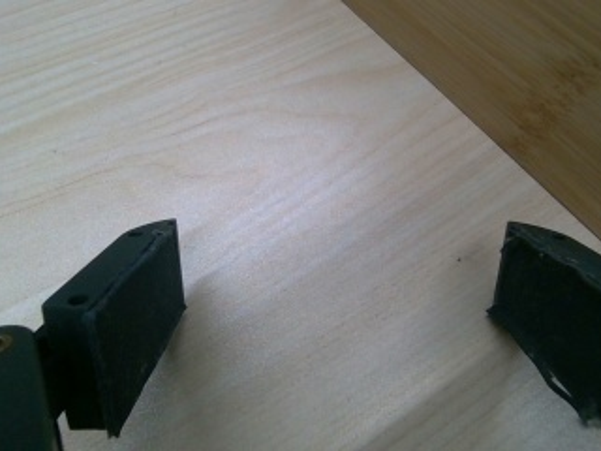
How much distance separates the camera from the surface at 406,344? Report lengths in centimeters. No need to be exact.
10 cm
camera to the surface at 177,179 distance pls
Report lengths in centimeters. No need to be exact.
12 cm
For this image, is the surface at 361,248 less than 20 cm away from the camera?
Yes
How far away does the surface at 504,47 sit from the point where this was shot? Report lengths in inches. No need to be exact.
4 in
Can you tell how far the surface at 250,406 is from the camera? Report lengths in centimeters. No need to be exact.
9 cm
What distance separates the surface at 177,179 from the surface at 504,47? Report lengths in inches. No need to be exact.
4 in
